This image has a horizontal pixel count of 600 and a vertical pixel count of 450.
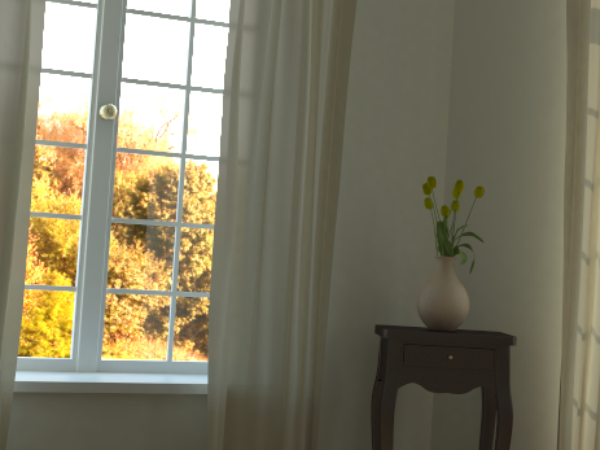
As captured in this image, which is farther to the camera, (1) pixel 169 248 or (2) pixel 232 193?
(1) pixel 169 248

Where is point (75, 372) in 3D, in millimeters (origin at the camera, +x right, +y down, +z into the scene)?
(-894, 588, 4620)

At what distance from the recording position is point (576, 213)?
4.63 m

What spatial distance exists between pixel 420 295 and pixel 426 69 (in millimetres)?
1020

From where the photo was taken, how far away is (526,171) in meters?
4.84

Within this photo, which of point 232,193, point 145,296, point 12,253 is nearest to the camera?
point 12,253

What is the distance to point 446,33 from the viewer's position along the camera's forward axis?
16.3 feet

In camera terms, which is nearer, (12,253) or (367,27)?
(12,253)

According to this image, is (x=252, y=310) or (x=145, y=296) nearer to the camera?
(x=252, y=310)

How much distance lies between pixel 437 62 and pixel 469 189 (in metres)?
0.57

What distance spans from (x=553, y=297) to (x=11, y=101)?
2313 mm

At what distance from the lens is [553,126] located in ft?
15.8

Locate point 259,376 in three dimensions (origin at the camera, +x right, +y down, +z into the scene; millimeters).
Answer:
(-155, 586, 4467)

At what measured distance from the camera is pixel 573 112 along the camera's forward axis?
461 centimetres

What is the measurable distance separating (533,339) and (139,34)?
208 cm

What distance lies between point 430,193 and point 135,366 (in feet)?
4.74

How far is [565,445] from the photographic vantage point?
4591 mm

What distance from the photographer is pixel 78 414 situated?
14.3ft

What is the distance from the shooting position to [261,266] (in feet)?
14.6

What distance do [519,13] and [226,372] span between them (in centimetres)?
196

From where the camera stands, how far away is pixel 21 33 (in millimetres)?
4036

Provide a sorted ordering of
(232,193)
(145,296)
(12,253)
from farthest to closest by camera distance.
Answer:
(145,296), (232,193), (12,253)

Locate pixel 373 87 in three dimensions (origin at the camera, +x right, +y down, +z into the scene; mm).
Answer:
(313, -582, 4842)
